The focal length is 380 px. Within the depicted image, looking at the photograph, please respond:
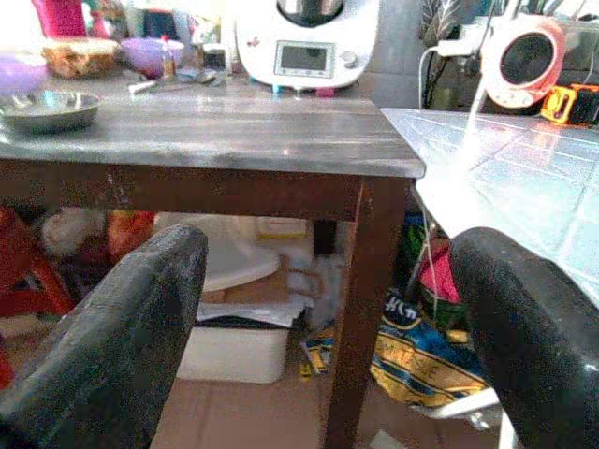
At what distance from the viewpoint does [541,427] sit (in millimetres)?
66

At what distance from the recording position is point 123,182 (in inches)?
17.72

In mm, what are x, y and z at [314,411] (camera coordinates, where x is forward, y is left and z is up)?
(910, -38, -457)

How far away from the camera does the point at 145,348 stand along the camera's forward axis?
0.066 m

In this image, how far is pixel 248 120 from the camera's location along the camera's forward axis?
0.549m

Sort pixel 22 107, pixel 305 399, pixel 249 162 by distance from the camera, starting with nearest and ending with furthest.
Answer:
pixel 249 162 → pixel 22 107 → pixel 305 399

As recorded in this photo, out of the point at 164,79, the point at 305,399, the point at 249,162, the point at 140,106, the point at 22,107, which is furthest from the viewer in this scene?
the point at 305,399

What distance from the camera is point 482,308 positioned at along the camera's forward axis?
3.36 inches

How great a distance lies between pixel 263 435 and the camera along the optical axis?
852 millimetres

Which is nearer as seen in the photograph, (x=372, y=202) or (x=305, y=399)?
(x=372, y=202)

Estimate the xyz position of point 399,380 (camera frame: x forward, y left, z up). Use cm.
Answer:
(77.5, -20.7, -32.6)

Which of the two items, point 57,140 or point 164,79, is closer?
point 57,140

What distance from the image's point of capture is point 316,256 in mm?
1047

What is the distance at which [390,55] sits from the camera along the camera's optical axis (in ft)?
3.299

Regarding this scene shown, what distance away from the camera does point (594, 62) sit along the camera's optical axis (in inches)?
28.33

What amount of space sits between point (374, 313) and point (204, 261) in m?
0.476

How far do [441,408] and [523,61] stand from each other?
2.096 ft

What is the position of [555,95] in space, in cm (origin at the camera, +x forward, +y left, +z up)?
(68.3, -46.8, 22.8)

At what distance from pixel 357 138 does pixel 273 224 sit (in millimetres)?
625

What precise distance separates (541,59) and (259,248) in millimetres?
722

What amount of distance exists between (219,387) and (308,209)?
682 mm

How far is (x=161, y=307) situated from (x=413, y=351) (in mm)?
798

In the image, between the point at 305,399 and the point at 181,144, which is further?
the point at 305,399
